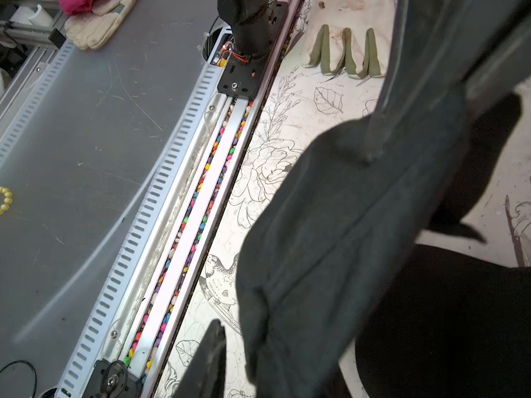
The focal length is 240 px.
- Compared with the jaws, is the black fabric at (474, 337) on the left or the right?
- From what I can see, right.
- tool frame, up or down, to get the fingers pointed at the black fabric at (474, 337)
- Shift down.
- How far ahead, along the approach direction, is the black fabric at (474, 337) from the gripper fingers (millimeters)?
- Something like 73 mm.
